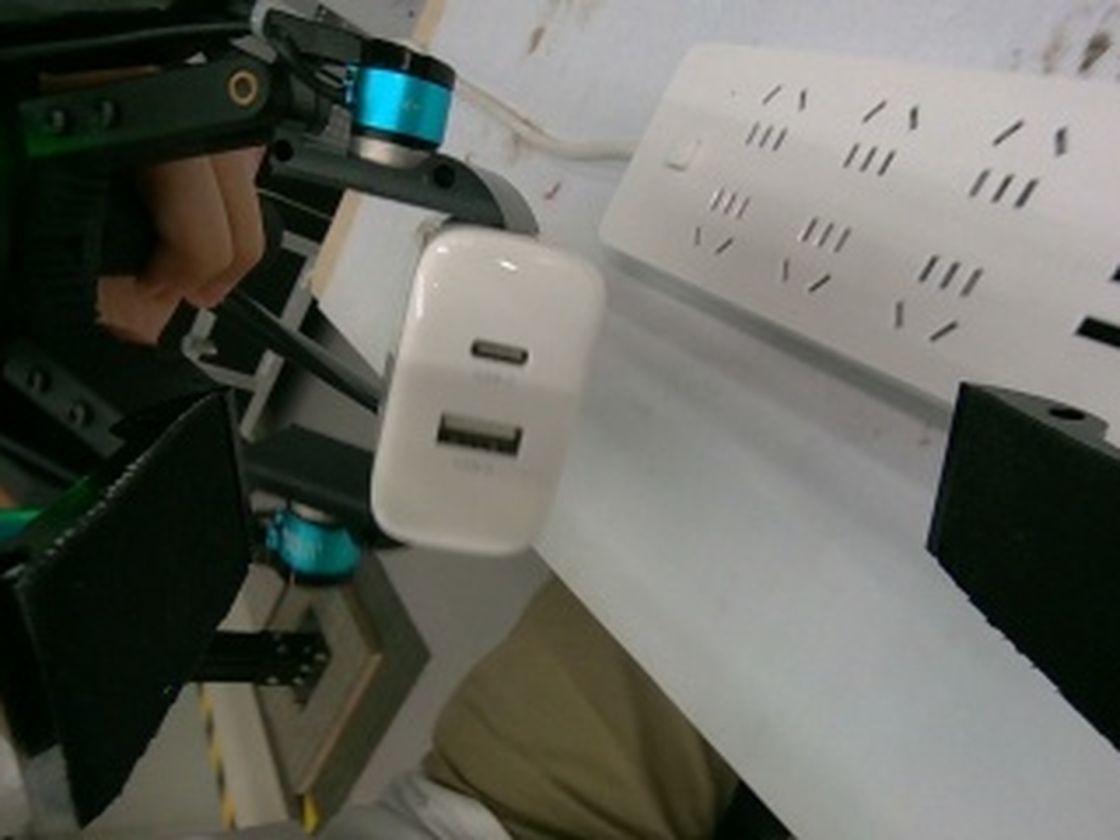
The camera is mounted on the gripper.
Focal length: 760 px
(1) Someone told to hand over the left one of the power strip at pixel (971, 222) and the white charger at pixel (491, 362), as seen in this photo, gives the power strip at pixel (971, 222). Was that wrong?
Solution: yes
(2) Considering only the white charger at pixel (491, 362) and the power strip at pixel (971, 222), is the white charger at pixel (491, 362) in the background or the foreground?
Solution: the foreground
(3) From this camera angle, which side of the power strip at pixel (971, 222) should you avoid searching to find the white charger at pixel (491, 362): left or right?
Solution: right
